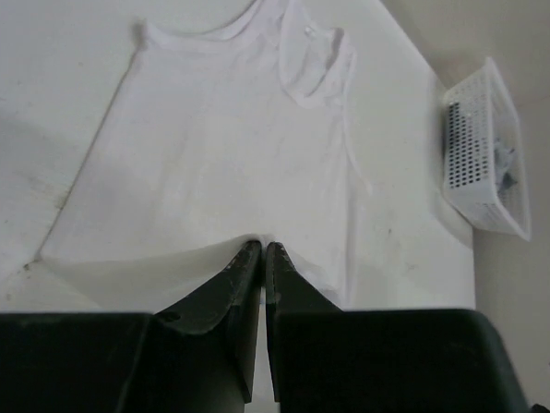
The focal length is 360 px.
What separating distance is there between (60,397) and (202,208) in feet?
0.982

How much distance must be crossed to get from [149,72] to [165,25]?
2.13 inches

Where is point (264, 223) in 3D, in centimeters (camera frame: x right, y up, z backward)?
(-1.1, -1.7, -37.4)

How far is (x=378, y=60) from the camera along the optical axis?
0.620 metres

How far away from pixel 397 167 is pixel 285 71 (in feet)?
0.900

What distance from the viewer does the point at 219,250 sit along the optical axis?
0.331 m

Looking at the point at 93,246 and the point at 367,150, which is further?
the point at 367,150

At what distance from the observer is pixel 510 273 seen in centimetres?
79.7

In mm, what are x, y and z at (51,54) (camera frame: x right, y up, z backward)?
(-160, 108, -255)

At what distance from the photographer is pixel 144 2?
1.034ft

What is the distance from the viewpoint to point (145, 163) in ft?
0.962

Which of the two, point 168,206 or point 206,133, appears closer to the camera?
point 168,206

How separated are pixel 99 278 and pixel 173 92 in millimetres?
170

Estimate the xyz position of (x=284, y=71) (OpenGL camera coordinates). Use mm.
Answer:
(12, 163, -436)

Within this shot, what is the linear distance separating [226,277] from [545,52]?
3.066 feet

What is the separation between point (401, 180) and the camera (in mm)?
613

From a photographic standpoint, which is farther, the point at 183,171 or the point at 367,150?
the point at 367,150

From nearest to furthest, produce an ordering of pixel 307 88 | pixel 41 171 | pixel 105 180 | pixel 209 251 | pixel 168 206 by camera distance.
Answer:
pixel 41 171
pixel 105 180
pixel 168 206
pixel 209 251
pixel 307 88

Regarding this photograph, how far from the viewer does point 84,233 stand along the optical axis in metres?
0.253

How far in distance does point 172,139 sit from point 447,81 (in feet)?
2.512

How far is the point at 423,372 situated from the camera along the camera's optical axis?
0.030 metres

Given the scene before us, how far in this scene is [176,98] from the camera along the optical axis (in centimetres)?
32.3

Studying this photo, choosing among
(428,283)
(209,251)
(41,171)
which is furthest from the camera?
(428,283)
